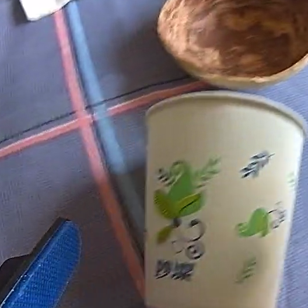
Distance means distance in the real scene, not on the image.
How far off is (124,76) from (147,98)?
0.072 ft

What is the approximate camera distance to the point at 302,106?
0.206m

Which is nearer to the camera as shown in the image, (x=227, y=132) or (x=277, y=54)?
(x=227, y=132)

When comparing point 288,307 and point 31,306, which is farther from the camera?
point 288,307

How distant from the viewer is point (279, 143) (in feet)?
0.445

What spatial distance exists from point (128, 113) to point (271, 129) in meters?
0.097

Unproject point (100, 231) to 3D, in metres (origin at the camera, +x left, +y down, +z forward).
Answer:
(0.028, 0.040, 0.182)

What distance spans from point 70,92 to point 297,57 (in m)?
0.139

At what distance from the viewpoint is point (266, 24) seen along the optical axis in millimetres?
224

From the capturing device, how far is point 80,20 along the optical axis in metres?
0.241

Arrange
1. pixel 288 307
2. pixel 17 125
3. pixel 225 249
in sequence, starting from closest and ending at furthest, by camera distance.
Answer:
pixel 225 249, pixel 288 307, pixel 17 125

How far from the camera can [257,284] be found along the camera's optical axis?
12.9 centimetres

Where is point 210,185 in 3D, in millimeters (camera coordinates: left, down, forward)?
(-20, 11, 128)

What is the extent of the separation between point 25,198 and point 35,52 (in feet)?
0.332

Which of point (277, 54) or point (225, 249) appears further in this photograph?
point (277, 54)

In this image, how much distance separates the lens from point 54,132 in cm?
20.6

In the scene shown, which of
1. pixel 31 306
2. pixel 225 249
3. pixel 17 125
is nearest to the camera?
pixel 31 306

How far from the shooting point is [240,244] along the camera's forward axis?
12.7 centimetres

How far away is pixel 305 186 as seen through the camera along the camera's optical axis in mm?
186

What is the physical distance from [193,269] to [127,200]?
0.068 metres

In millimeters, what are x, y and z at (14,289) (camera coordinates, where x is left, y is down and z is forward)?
(36, 34, 81)

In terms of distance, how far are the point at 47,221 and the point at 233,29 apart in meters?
0.169

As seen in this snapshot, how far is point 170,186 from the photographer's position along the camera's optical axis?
13.3 cm
